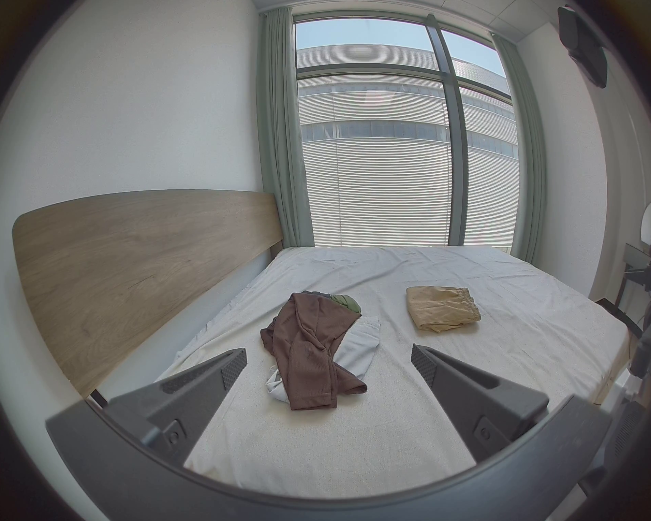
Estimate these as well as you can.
By my estimate, pixel (x=477, y=264) is 0.93 meters from the camera.
Between pixel (x=441, y=347) and pixel (x=353, y=140), the one that comes first in depth is pixel (x=441, y=347).
The depth of pixel (x=334, y=150) is 1.37 meters.
Pixel (x=317, y=121) sits 1.30 meters from the camera.
